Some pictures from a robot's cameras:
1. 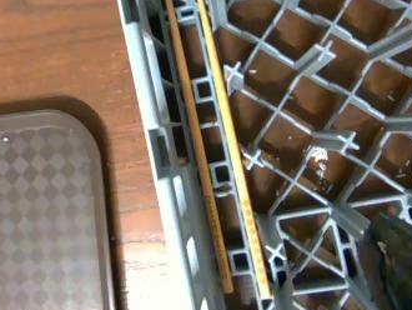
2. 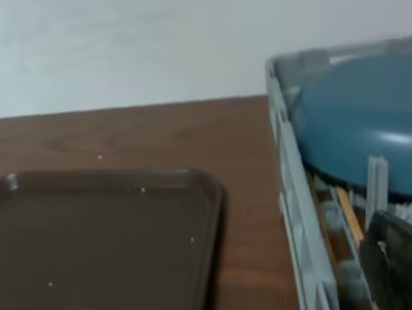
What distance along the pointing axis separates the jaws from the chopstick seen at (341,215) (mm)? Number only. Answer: 196
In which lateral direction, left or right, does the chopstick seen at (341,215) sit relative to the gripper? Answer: right
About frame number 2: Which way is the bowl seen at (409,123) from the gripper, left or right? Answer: right
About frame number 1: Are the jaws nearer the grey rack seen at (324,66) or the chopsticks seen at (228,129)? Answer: chopsticks
